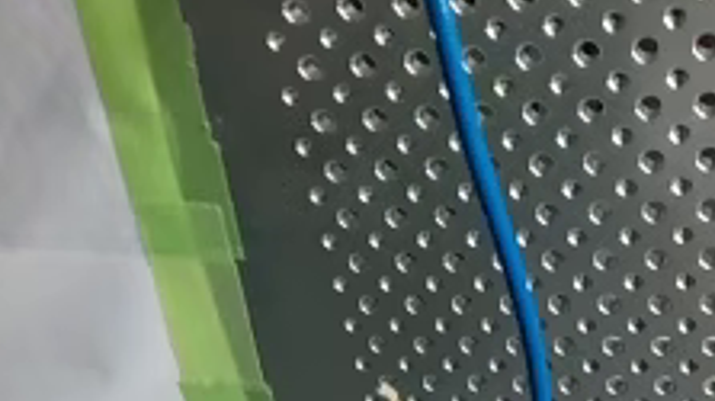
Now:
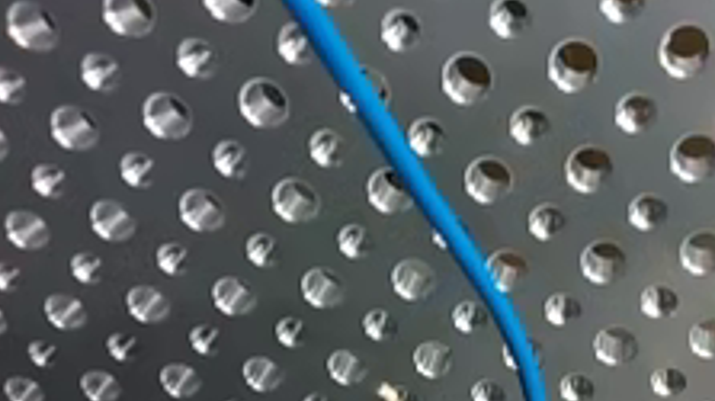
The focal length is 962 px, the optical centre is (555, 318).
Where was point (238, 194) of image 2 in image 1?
[558, 102]
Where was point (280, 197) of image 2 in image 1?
[581, 105]
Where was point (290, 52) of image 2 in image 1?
[606, 23]
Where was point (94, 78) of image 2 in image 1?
[489, 30]
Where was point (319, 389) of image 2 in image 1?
[579, 225]
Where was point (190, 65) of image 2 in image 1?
[547, 26]
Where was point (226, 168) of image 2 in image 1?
[554, 86]
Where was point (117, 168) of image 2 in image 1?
[490, 82]
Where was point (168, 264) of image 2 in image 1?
[505, 142]
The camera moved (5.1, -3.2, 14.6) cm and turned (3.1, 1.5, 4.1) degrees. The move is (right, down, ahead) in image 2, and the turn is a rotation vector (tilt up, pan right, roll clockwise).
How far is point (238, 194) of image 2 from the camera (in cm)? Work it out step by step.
Same point in image 1: (558, 102)
Lens distortion: small
Corrected for the turn = (558, 102) rotated by (-3.1, -1.5, -4.1) degrees = (519, 157)
Shift in x = 519 - 238 = 281 px
Pixels from centre = 519 - 555 = -36 px
Depth = (focal length * move right - pixels from centre * move ahead) / shift = (962 * 5.1 - (-36) * 14.6) / 281 = (4906.2 - (-525.6)) / 281 = 5431.8 / 281 = 19.3 cm
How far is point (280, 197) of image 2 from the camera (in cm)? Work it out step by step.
Same point in image 1: (581, 105)
Lens distortion: small
Corrected for the turn = (581, 105) rotated by (-3.1, -1.5, -4.1) degrees = (542, 159)
Shift in x = 542 - 280 = 262 px
Pixels from centre = 542 - 555 = -13 px
Depth = (focal length * move right - pixels from centre * move ahead) / shift = (962 * 5.1 - (-13) * 14.6) / 262 = (4906.2 - (-189.8)) / 262 = 5096 / 262 = 19.5 cm
